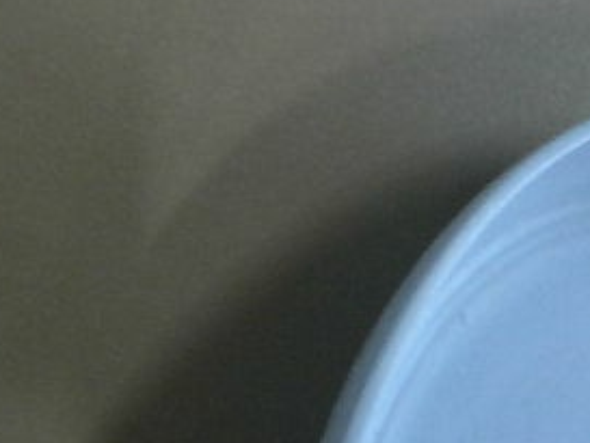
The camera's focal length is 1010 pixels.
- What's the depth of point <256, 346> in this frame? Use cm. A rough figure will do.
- 18 cm
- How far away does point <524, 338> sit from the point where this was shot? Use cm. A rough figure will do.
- 19 cm
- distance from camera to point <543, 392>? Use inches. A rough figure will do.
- 8 in
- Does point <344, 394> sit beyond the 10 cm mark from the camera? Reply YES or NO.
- YES
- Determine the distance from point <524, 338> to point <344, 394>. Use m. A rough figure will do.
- 0.04 m
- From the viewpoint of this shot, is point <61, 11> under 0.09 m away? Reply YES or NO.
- NO
